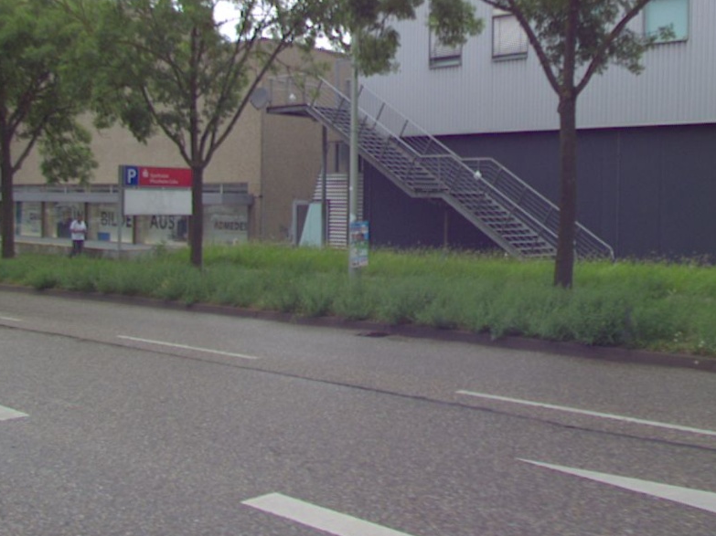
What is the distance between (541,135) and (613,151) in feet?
8.35

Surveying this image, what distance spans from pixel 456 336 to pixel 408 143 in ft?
66.9

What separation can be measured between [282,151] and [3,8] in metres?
18.2

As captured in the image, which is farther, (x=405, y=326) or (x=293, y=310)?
(x=293, y=310)

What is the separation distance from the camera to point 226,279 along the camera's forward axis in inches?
686

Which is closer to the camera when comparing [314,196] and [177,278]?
[177,278]

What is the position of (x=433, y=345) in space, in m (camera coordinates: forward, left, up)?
(11.25, -0.94, -0.92)

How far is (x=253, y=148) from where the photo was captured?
138 feet

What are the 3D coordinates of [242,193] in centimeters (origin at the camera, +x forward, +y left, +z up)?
(4171, 522, 336)

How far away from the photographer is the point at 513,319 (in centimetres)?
1189

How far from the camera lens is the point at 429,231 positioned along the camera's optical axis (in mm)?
31725

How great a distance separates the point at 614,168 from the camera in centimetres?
2675

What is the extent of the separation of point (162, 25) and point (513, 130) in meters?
13.5

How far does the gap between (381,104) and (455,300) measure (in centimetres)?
2061

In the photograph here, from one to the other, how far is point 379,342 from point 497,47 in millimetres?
19515

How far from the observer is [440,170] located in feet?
91.8

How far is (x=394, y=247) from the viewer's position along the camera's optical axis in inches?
981

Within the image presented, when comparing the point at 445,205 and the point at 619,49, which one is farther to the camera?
the point at 445,205

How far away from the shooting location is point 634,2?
43.6ft

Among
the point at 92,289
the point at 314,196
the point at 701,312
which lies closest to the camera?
the point at 701,312

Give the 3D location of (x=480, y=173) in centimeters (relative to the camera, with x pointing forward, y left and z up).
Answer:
(2921, -396, 300)

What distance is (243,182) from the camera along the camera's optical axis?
141 ft

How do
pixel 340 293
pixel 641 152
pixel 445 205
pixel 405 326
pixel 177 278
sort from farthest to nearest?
pixel 445 205, pixel 641 152, pixel 177 278, pixel 340 293, pixel 405 326
